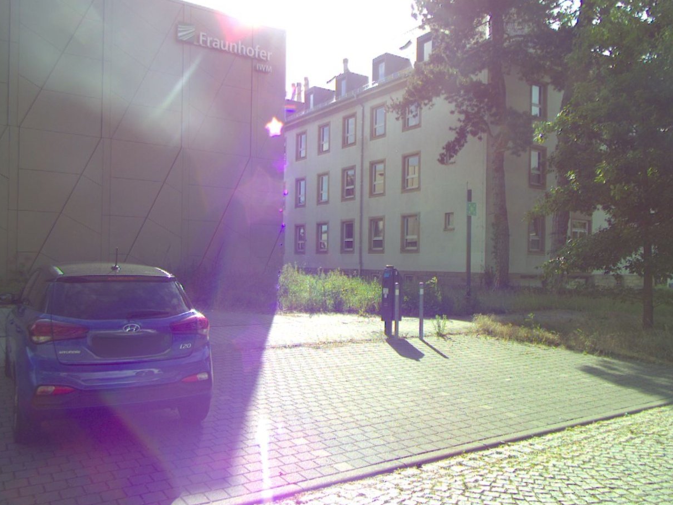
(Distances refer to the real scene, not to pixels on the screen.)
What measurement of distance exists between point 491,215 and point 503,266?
18.5 feet

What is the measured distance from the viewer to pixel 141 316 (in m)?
4.54

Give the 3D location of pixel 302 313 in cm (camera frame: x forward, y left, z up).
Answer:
(1361, 86, -147)

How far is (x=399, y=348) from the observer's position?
962 centimetres

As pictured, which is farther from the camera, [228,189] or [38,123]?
[228,189]

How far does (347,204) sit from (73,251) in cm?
2259

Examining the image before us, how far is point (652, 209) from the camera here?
1171 cm

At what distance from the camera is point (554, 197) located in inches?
520

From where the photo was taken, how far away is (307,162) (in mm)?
40918

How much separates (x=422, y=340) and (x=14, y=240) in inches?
492

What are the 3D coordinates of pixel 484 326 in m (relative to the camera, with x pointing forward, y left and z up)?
(12.40, -3.23, -1.57)

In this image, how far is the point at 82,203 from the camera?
1667 cm

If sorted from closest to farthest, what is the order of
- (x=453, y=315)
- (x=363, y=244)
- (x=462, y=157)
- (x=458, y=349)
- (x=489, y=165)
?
(x=458, y=349) → (x=453, y=315) → (x=489, y=165) → (x=462, y=157) → (x=363, y=244)

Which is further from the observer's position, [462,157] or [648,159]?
[462,157]

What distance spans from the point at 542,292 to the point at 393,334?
11089 millimetres

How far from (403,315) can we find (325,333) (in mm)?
3976

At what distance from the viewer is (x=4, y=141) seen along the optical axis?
1532 cm

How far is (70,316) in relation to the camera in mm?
4263

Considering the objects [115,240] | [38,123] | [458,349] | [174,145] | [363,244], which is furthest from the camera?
[363,244]

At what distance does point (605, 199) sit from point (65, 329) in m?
13.3

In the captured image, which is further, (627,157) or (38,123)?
(38,123)

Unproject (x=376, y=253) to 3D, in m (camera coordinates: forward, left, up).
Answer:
(34.57, -2.46, -0.08)

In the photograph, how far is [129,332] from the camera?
4.31m
